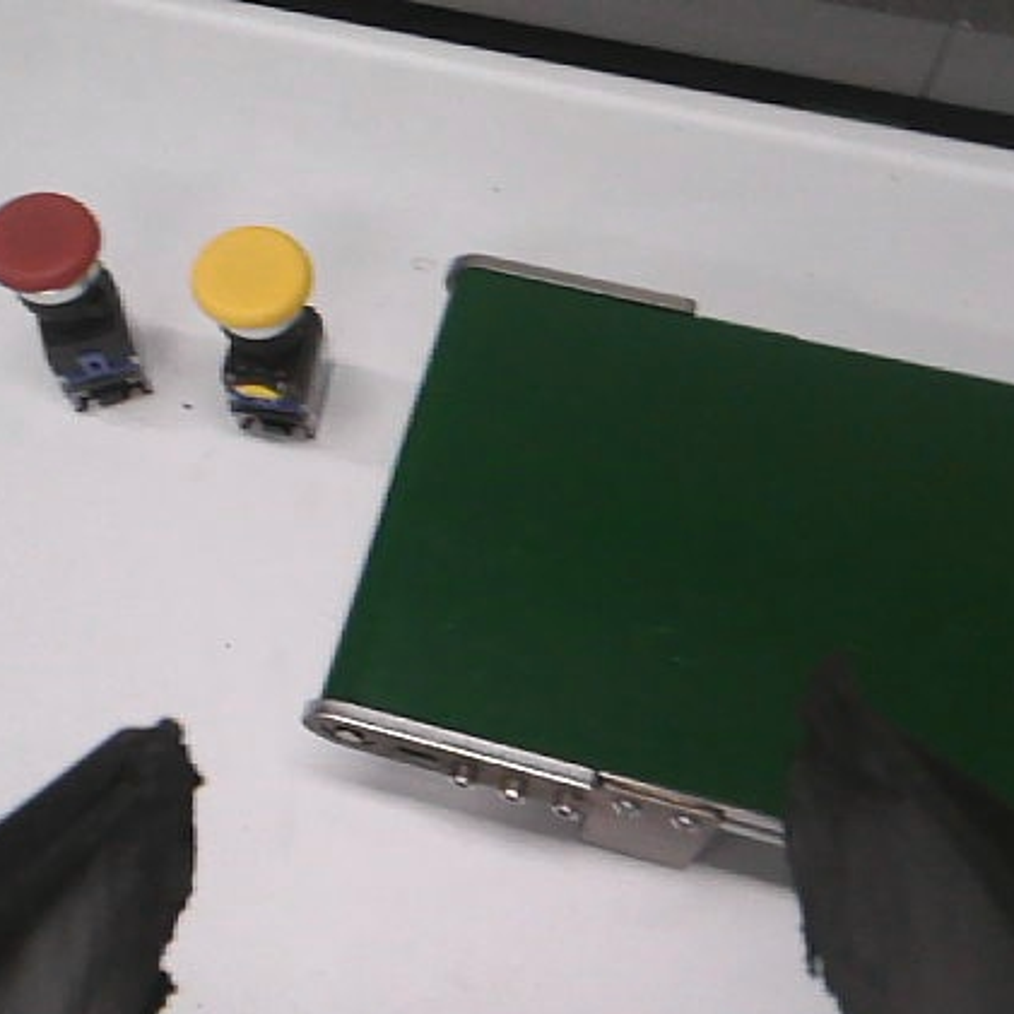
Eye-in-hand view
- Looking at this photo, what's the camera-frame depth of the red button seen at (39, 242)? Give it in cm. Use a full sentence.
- In camera coordinates, the red button seen at (39, 242) has a depth of 37.6cm.
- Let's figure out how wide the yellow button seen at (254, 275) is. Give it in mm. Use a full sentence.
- The real width of the yellow button seen at (254, 275) is roughly 37mm.
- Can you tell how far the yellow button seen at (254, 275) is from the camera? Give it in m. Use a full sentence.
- The camera sees the yellow button seen at (254, 275) at a depth of 0.371m.
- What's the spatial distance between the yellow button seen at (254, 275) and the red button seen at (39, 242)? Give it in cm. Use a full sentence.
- The estimated distance from the red button seen at (39, 242) to the yellow button seen at (254, 275) is 6.9cm.
